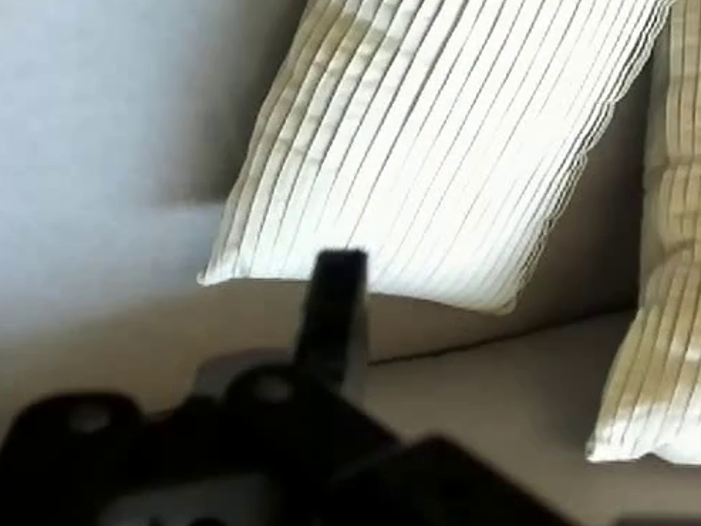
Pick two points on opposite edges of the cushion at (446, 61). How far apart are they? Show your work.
Actual size ≈ 25.0 cm
Edge pixels: (309, 0), (600, 130)
Apparent size = √((600 − 309)² + (130 − 0)²) = 319 px
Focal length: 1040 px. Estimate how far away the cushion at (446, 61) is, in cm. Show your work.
Depth = focal length × actual size / apparent size = 1040 × 25.0 / 319 = 81.5 cm
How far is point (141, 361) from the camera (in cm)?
89.3
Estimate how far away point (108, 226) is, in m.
0.845
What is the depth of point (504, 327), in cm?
98.2
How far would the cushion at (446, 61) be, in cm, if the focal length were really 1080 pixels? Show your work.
Depth = focal length × actual size / apparent size = 1080 × 25.0 / 319 = 84.6 cm
